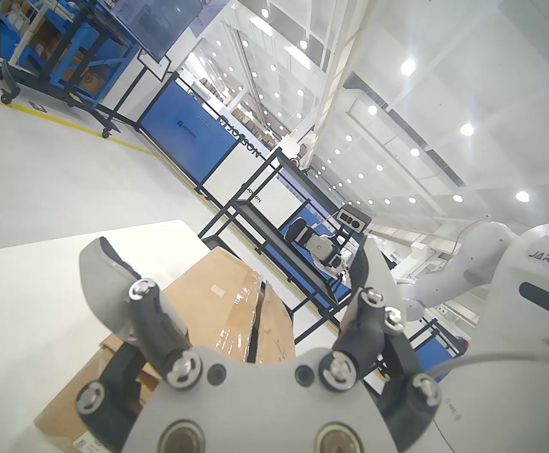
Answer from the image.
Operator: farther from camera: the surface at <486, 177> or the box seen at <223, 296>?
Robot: The surface at <486, 177>
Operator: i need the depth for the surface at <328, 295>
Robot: 105 centimetres
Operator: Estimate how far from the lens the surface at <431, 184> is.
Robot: 439 centimetres
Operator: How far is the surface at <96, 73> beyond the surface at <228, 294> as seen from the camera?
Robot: 206 centimetres
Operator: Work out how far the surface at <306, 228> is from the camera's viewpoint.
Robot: 45 centimetres
